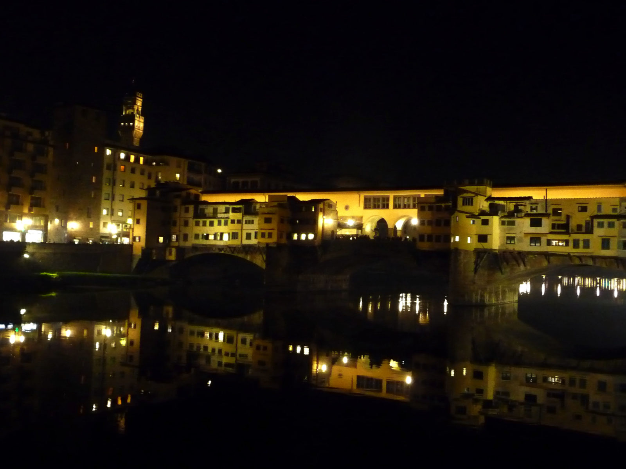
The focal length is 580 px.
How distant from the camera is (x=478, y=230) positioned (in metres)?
49.1

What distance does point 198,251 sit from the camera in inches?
2525

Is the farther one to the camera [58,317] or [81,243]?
[81,243]

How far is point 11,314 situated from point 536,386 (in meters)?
29.8

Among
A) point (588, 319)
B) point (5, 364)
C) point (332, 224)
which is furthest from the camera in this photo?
point (332, 224)

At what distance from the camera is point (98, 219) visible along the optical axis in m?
71.0

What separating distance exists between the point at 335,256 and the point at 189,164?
31697mm

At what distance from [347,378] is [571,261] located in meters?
29.5

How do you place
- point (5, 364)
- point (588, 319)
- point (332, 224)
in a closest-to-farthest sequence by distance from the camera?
point (5, 364)
point (588, 319)
point (332, 224)

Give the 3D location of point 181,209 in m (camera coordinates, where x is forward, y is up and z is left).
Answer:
(66.49, 2.86, 14.88)

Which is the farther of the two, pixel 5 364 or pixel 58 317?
pixel 58 317

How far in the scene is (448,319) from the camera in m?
41.9

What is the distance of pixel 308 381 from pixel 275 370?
2.25 metres

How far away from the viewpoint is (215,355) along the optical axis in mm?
25821

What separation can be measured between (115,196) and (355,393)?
197 ft

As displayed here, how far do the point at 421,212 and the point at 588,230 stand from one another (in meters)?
13.9

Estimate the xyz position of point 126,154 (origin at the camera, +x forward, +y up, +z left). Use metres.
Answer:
(73.75, 10.01, 23.30)

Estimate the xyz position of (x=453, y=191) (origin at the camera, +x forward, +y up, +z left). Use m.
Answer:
(49.11, 3.65, -11.98)

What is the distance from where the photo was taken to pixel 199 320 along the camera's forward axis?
3768 cm

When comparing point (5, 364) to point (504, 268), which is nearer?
point (5, 364)

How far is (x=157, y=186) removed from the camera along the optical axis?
226 ft

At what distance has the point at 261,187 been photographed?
74.9m

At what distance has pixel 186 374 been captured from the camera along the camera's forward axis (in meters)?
21.5
